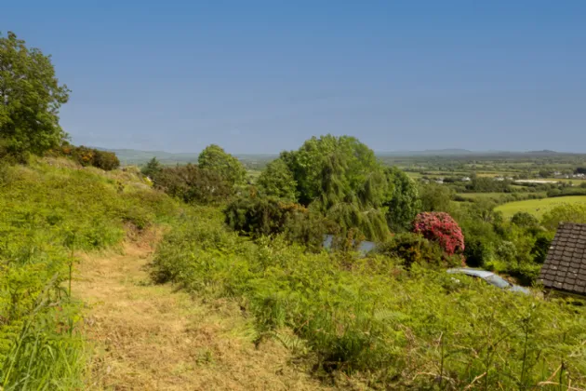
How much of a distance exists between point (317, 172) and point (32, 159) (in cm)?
1801

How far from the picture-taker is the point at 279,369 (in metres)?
3.73

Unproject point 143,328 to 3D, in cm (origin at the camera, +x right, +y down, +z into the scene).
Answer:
(-186, 165, 430)

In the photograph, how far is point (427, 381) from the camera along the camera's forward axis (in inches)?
128

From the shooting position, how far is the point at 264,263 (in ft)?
22.1

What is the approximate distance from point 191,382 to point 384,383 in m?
1.92

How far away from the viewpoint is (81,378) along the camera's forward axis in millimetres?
3010

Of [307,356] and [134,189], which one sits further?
[134,189]

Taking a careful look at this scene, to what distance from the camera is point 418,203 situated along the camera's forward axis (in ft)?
117

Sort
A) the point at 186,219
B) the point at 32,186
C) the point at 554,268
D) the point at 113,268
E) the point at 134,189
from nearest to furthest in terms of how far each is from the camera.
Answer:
1. the point at 113,268
2. the point at 554,268
3. the point at 32,186
4. the point at 186,219
5. the point at 134,189

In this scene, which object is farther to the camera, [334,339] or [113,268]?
[113,268]

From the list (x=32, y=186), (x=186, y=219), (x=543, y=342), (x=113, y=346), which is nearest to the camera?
(x=543, y=342)

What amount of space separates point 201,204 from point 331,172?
7729mm

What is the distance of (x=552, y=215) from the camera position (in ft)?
96.9

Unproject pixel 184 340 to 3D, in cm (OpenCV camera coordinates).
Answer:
(-129, 173, 412)

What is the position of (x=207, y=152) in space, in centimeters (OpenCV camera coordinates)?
(-978, -497, 3966)

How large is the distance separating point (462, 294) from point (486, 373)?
1.65 meters

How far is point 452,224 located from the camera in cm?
1727

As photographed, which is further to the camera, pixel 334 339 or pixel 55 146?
pixel 55 146

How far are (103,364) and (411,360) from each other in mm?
3058

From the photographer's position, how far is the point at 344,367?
146 inches

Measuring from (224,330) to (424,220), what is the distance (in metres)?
14.9

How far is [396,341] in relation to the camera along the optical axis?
3.65 metres
